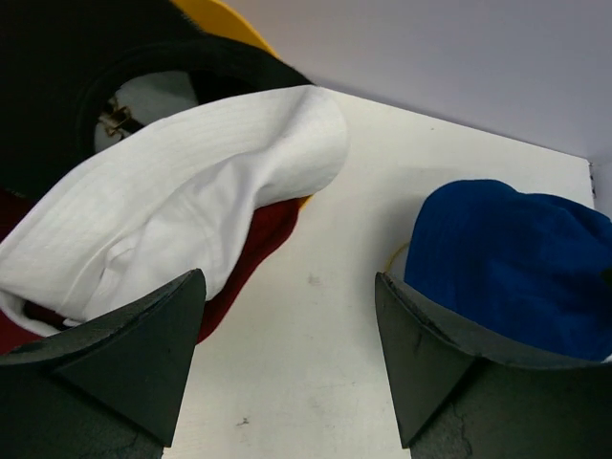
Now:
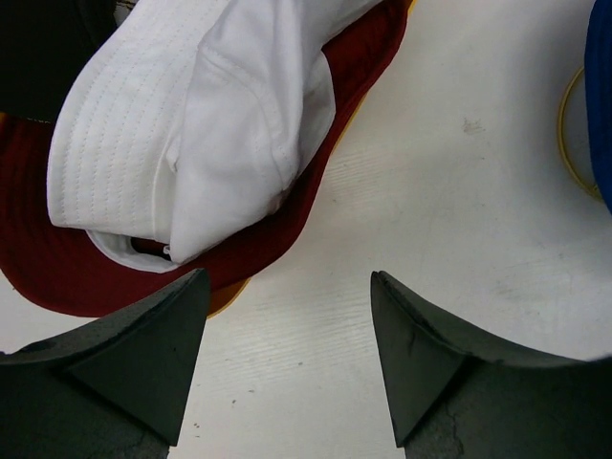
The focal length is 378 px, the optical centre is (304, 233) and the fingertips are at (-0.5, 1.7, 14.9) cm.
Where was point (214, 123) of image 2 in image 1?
[170, 243]
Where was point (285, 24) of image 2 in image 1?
[244, 207]
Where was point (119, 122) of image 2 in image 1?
[84, 215]
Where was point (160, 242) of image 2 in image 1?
[59, 314]
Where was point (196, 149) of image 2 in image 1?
[151, 256]
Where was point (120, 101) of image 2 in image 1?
[92, 200]
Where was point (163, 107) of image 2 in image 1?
[122, 213]
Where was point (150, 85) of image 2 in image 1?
[118, 195]
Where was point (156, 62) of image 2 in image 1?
[127, 181]
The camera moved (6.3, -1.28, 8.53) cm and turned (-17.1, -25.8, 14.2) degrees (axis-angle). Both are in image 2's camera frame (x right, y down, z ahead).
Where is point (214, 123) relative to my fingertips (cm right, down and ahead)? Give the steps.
Match in image 1: (170, 243)
Lens distortion: small
Corrected for the turn = (170, 243) rotated by (17.1, 25.8, -14.2) degrees = (336, 141)
Shift in x = 336 - 214 = 122 px
Pixels from centre = 336 - 304 = 32 px
Depth = (focal length · move right - pixels from centre · move ahead) / shift = (378 · 6.3 - 32 · 8.53) / 122 = (2381.4 - 272.96) / 122 = 2108.44 / 122 = 17.3 cm
Right of the camera = (x - centre x) · depth / focal length = (214 - 304) · 17.3 / 378 = -4.1 cm
Down from the camera = (y - centre y) · depth / focal length = (123 - 233) · 17.3 / 378 = -5.0 cm
Offset = (right, down, depth) - fingertips = (-4.1, -5.0, 17.3) - (-0.5, 1.7, 14.9) = (-3.6, -6.7, 2.4) cm
Between the fingers? no
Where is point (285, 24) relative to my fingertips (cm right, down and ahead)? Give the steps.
Match in image 1: (244, 207)
Lens distortion: small
Corrected for the turn = (244, 207) rotated by (17.1, 25.8, -14.2) degrees = (399, 79)
Shift in x = 399 - 285 = 114 px
Pixels from centre = 399 - 304 = 95 px
Depth = (focal length · move right - pixels from centre · move ahead) / shift = (378 · 6.3 - 95 · 8.53) / 114 = (2381.4 - 810.35) / 114 = 1571.05 / 114 = 13.8 cm
Right of the camera = (x - centre x) · depth / focal length = (285 - 304) · 13.8 / 378 = -0.7 cm
Down from the camera = (y - centre y) · depth / focal length = (24 - 233) · 13.8 / 378 = -7.6 cm
Offset = (right, down, depth) - fingertips = (-0.7, -7.6, 13.8) - (-0.5, 1.7, 14.9) = (-0.2, -9.3, -1.1) cm
Between the fingers? no
